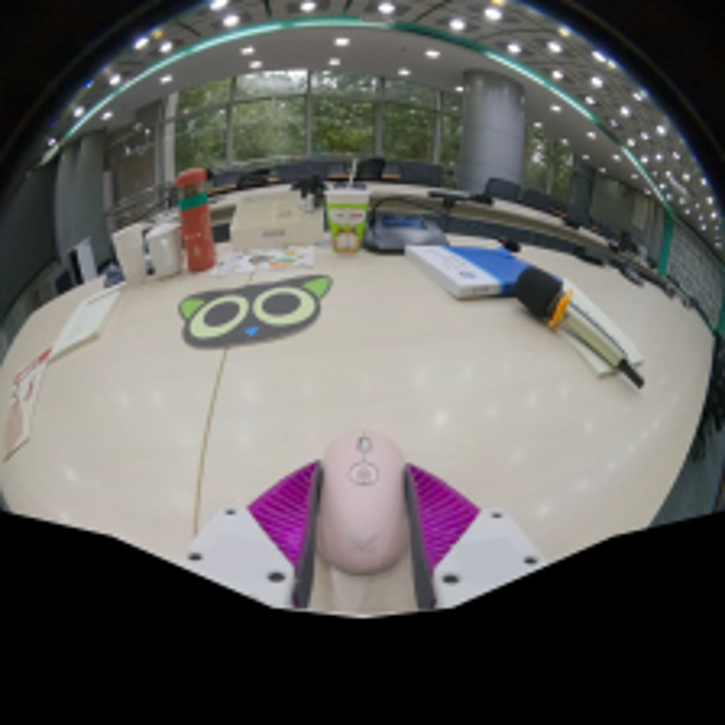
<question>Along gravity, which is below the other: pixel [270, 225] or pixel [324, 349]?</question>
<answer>Pixel [324, 349] is lower.</answer>
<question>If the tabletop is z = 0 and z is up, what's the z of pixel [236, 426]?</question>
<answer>Its height is 0 centimeters.</answer>
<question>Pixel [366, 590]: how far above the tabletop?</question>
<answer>Its height is 3 centimeters.</answer>
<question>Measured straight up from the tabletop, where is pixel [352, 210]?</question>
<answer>Its height is 10 centimeters.</answer>
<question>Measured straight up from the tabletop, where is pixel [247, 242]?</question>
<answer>It's 2 centimeters up.</answer>
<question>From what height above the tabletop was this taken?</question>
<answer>It's 19 centimeters up.</answer>
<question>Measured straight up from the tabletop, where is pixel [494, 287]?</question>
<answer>Its height is 2 centimeters.</answer>
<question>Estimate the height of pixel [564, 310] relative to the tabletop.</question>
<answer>It's 5 centimeters up.</answer>
